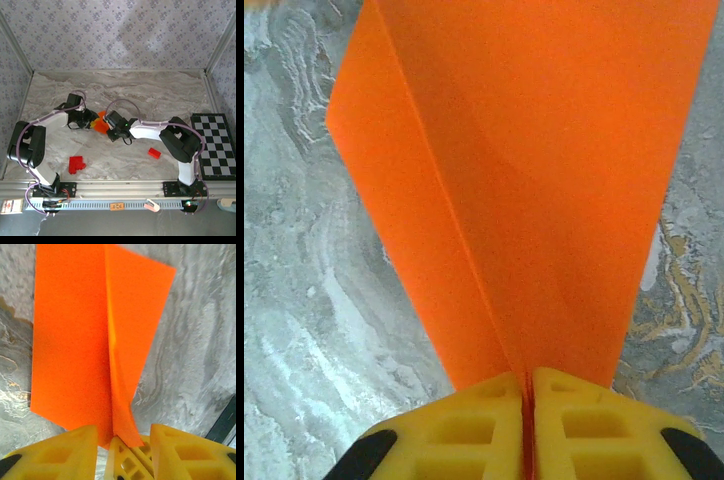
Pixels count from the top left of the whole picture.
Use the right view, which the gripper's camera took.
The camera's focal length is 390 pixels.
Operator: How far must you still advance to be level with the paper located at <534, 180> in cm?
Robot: 3.2 cm.
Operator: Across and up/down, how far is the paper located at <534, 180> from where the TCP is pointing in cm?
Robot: 0.2 cm to the right and 4.2 cm up, then it's aligned.
